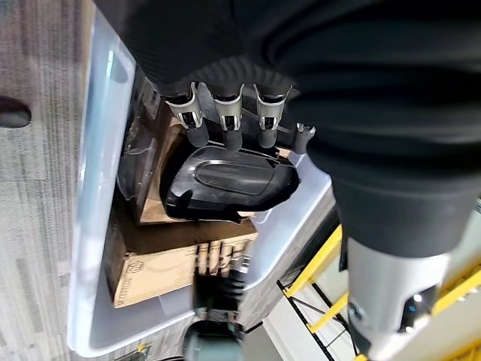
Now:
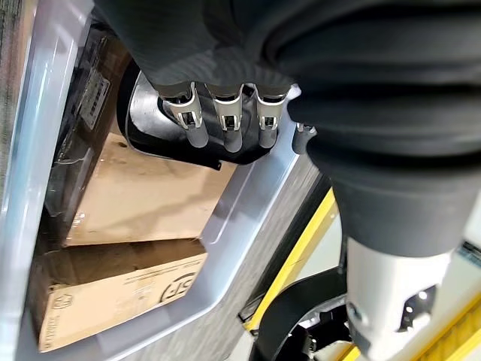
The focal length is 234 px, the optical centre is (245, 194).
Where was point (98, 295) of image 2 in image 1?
[163, 264]
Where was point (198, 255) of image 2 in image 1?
[249, 234]
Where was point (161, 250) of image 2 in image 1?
[218, 229]
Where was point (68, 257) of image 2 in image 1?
[141, 232]
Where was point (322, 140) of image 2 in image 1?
on the gripper
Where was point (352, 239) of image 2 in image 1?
on the gripper
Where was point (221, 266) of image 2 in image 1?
[271, 246]
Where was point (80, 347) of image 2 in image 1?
[148, 304]
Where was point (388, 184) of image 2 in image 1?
on the gripper
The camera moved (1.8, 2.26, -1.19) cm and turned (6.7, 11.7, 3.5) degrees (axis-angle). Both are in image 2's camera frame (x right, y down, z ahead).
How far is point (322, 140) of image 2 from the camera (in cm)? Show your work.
Match in image 1: it moves with the camera, so can't triangulate
Estimated depth ≈ 6.7 cm
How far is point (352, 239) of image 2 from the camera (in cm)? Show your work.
Match in image 1: it moves with the camera, so can't triangulate
Estimated depth ≈ 7.1 cm
